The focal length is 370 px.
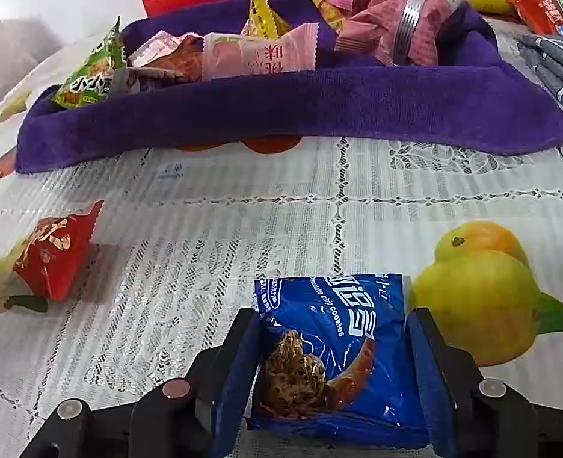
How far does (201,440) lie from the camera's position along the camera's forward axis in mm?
68

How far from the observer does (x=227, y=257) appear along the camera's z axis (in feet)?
0.52

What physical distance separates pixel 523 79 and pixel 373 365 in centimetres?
16.6

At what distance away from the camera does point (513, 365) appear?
3.93 inches

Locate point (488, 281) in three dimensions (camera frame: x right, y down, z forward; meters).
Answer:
(0.077, 0.020, 0.123)

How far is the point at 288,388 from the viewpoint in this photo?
10.1cm

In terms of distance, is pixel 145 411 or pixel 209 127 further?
pixel 209 127

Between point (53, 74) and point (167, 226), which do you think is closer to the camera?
point (167, 226)

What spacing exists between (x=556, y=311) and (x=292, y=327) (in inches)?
3.86

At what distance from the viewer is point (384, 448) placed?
0.308ft

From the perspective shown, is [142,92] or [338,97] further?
[142,92]

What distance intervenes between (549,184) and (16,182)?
0.36 m

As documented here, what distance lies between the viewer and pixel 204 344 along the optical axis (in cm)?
13.0

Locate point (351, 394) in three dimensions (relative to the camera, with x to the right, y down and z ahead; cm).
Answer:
(1.9, 4.7, 9.6)

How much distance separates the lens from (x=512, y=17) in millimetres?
308

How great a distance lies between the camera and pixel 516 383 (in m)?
0.10

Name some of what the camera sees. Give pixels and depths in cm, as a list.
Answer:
- blue cookie packet (339, 355): 10.2 cm
- table (447, 199): 15.5 cm
- purple towel (291, 103): 18.8 cm

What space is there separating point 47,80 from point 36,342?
0.43 metres
